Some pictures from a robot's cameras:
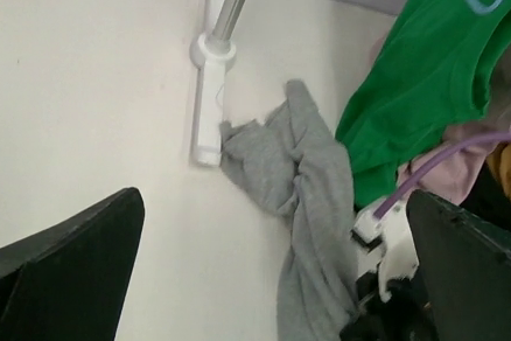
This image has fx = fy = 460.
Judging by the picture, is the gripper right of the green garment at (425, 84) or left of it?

Left

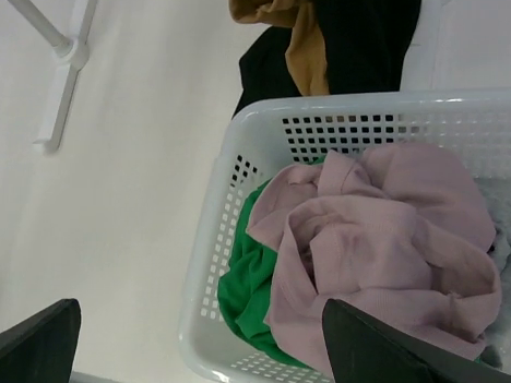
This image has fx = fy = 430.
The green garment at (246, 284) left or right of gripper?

Right

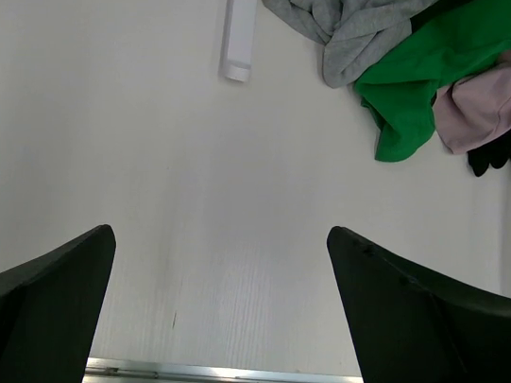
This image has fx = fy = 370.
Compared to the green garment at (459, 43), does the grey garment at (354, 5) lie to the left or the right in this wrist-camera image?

Left

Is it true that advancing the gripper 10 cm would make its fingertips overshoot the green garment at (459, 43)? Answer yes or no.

No

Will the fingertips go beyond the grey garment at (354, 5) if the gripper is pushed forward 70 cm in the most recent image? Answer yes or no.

Yes

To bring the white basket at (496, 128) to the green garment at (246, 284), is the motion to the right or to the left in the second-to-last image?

Left

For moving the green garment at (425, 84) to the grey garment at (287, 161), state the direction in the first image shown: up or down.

Down

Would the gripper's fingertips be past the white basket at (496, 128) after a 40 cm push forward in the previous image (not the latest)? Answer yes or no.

Yes

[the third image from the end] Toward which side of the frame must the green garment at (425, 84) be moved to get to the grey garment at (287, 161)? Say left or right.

Left

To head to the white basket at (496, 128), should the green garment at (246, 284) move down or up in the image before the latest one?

Up

